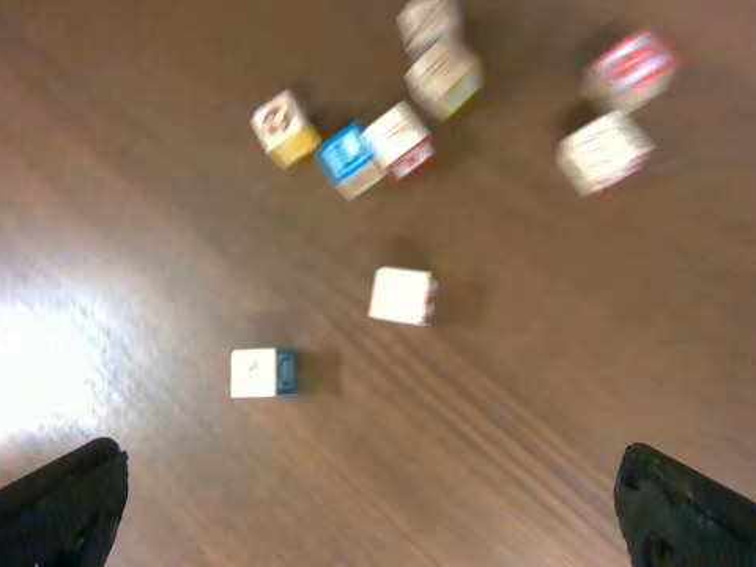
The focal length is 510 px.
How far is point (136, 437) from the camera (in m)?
0.372
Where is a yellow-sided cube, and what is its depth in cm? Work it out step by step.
Position in the image: (287, 134)
Opposite edges: (266, 102), (301, 156)
Span in pixels = √((301 − 266)² + (156 − 102)²) = 64 px
Actual span ≈ 4.4 cm
Distance = focal length × actual span / span in pixels = 510 × 4.4 / 64 = 35.1 cm
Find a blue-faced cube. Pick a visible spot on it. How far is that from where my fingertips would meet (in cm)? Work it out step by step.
Where the fingertips would meet: pixel (367, 469), depth ≈ 9.5 cm
Blue-faced cube: pixel (263, 367), depth ≈ 32.4 cm
Forward = object depth − fingertip depth = 32.4 − 9.5 = 22.9 cm
Right of the fingertips ≈ -6.6 cm
Down from the fingertips ≈ 2.0 cm
Distance = √(forward² + right² + down²) = √(22.9² + (-6.6)² + 2.0²) = 23.9 cm
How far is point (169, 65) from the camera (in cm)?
42.6
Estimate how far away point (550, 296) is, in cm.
31.2
